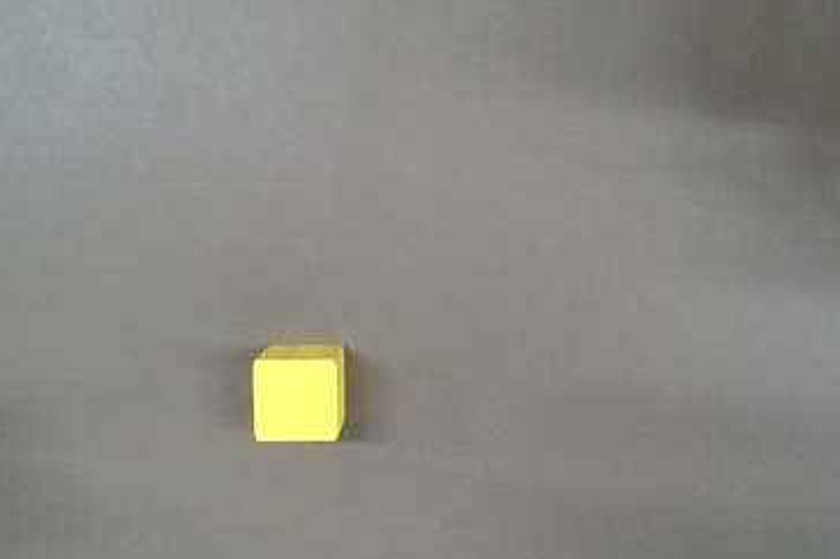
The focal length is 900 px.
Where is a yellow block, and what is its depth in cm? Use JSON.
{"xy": [294, 377], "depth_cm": 52.3}
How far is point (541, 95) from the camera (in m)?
0.55
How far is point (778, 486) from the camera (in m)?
0.57
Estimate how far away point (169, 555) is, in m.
0.59
